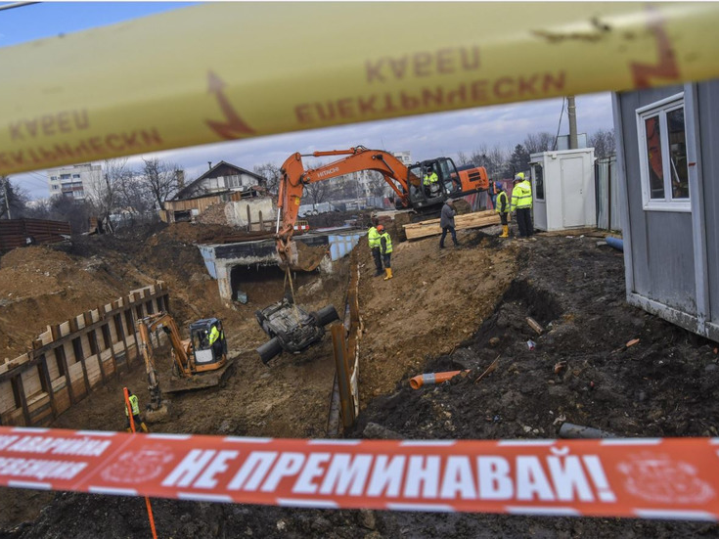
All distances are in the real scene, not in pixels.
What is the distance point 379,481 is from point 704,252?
14.9 feet

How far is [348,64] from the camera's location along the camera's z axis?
2.03 meters

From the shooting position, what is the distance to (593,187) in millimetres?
14010

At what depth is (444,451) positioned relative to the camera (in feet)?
7.29

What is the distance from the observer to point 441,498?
6.30 feet

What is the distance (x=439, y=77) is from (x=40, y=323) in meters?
14.3

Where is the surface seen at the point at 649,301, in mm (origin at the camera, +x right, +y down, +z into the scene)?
(3412, 382, 6367)

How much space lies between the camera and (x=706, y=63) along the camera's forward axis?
1.93 m

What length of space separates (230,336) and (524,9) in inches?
665

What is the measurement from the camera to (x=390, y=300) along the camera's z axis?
13268mm

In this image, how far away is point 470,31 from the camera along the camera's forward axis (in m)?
1.99

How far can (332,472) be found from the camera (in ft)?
6.96

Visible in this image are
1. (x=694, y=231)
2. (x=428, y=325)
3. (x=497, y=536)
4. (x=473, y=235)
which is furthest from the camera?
(x=473, y=235)

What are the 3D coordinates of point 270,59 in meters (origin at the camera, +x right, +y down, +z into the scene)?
(-0.36, -0.85, 2.08)

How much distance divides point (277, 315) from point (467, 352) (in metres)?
5.17

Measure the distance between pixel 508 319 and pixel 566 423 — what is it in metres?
3.38

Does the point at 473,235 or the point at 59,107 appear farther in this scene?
the point at 473,235

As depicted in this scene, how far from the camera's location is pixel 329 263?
73.6ft

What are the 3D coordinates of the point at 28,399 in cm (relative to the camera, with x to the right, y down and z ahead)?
(-695, 274, 1046)

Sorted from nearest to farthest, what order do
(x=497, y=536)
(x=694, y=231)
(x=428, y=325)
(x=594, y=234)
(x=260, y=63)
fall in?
(x=260, y=63), (x=497, y=536), (x=694, y=231), (x=428, y=325), (x=594, y=234)

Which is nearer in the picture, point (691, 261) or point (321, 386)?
point (691, 261)

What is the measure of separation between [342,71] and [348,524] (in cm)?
422

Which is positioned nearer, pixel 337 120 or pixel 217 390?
pixel 337 120
